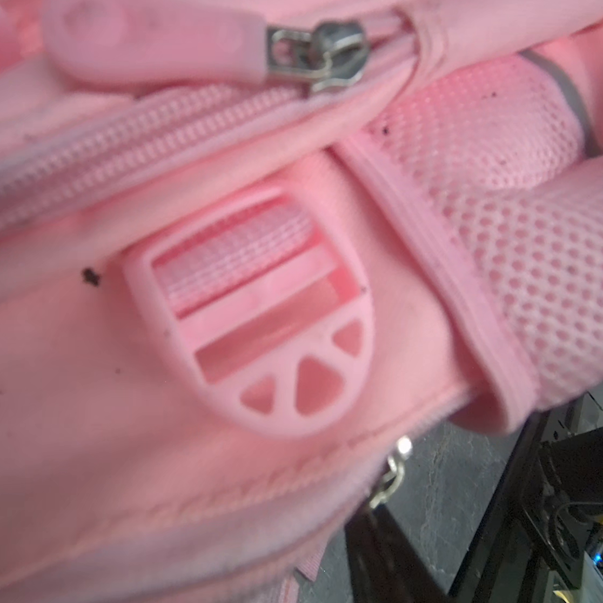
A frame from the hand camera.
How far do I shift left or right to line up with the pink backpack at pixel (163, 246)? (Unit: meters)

Left 0.019 meters.

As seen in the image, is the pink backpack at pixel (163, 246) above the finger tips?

Yes.

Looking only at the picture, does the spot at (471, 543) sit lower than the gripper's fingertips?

Yes.

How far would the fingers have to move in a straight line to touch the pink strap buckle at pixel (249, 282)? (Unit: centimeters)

Around 6.3 centimeters.

